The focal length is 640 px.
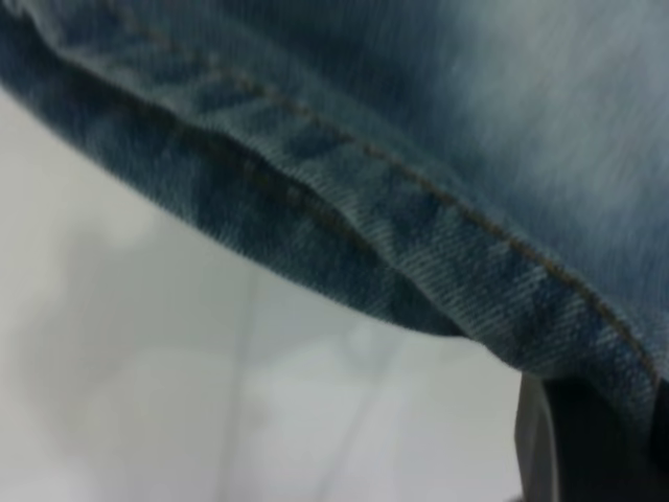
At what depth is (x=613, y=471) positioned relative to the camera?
8.7 centimetres

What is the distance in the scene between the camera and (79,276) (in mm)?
234

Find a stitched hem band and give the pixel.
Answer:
(345,199)

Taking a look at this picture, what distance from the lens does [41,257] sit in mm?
229

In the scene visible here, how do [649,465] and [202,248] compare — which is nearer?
[649,465]

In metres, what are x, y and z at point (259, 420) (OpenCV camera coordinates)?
(-0.034, 0.069, 0.270)

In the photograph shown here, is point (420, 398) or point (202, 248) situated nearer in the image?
point (202, 248)

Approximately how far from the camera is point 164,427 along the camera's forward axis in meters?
0.259

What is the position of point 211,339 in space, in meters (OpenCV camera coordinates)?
(-0.052, 0.032, 0.255)

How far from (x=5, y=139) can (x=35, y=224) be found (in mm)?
30

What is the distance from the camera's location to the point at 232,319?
0.836 feet

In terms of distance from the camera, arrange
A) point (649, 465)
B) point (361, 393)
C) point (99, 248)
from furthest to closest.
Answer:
point (361, 393)
point (99, 248)
point (649, 465)

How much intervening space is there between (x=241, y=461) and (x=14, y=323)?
0.105 m

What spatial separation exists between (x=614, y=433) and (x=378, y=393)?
19.0 cm

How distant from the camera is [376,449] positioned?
0.284 metres

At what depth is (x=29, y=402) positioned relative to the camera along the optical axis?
24.3cm

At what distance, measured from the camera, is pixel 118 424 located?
25.4 centimetres
